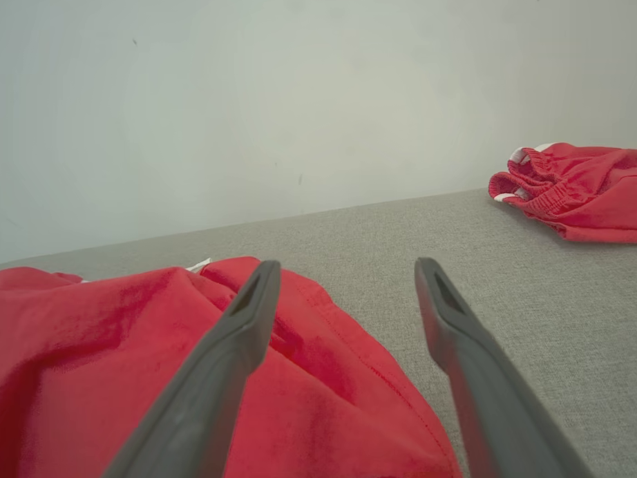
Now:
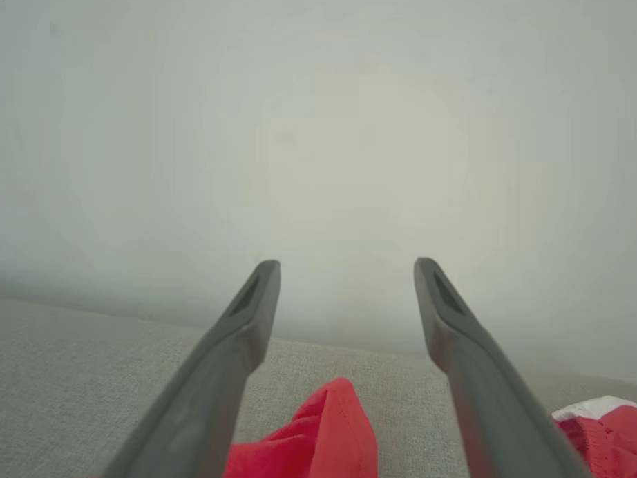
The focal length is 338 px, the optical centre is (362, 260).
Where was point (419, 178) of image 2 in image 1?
[385, 84]
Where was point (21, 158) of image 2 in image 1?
[106, 144]
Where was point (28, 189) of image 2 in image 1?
[112, 168]
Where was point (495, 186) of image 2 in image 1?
[437, 76]
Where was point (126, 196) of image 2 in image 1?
[185, 154]
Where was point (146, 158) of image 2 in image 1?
[196, 120]
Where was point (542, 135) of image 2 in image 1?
[457, 31]
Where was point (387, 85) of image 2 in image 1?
[349, 24]
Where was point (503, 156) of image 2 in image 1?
[436, 53]
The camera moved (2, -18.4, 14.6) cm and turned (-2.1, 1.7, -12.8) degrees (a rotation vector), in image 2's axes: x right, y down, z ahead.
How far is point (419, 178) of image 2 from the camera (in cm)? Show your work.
Same point in image 1: (385, 84)
Lens distortion: small
Corrected for the turn = (385, 84) rotated by (2.1, -1.7, 12.8) degrees = (416, 77)
Disparity in y = 77 - 178 = -101 px
Pixels from centre = 77 - 260 = -183 px
Depth = (focal length · move down - pixels from centre · move ahead) / disparity = (338 · (-18.4) - (-183) · 14.6) / (-101) = (-6219.2 - (-2671.8)) / (-101) = -3547.4 / (-101) = 35.1 cm
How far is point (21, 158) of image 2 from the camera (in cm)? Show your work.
Same point in image 1: (106, 144)
Lens distortion: too large to triangulate
Depth by eye ≈ 38.4 cm
